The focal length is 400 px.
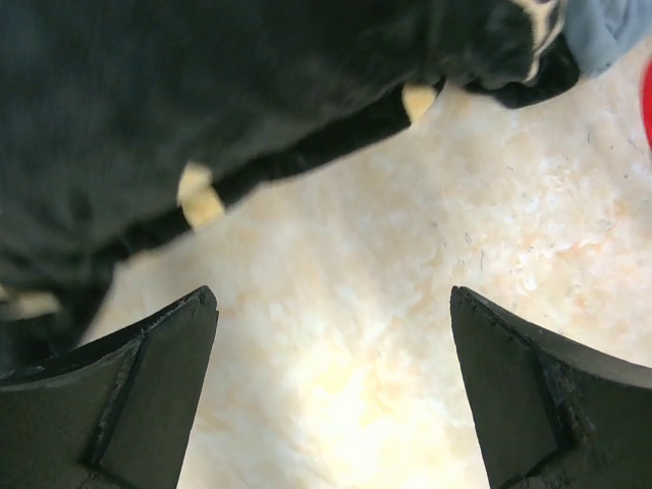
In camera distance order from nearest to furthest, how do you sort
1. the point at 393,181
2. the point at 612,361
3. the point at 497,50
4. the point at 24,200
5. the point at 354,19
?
the point at 612,361 → the point at 24,200 → the point at 354,19 → the point at 497,50 → the point at 393,181

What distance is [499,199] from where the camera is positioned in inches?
16.08

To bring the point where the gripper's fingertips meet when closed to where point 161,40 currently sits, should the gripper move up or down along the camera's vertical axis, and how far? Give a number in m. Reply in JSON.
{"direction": "up", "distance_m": 0.130}

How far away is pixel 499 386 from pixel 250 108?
0.750ft

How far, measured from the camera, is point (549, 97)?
426 mm

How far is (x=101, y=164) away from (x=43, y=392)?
0.701ft

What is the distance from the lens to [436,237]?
39.5cm

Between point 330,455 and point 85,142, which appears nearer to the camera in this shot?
point 85,142

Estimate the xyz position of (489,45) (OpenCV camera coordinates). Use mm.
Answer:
(132, -166, 328)

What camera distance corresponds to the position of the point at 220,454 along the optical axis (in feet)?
1.13

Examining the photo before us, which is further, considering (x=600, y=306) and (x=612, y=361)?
(x=600, y=306)

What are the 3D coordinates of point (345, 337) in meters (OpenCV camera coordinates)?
(0.014, 0.086, 0.371)

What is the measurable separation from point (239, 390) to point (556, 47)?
1.538 feet

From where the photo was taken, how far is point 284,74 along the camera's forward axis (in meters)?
0.26

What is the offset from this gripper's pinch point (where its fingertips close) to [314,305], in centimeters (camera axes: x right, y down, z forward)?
(-1.7, 3.7, 22.3)

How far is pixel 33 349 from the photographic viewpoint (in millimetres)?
327

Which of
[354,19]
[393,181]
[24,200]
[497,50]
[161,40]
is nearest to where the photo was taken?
[161,40]

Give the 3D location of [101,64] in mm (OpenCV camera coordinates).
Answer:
(-122, -96, 210)

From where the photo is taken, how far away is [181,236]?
1.199 feet

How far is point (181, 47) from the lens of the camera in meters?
0.22

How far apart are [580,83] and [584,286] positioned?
0.23 m

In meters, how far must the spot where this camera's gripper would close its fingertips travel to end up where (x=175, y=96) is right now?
0.16

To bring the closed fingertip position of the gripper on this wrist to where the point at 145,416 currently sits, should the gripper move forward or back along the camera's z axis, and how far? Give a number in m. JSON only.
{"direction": "back", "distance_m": 0.055}

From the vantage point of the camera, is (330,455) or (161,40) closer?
(161,40)

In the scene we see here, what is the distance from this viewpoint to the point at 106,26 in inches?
7.97

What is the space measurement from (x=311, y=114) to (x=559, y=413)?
0.914ft

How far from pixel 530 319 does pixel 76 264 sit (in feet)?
1.35
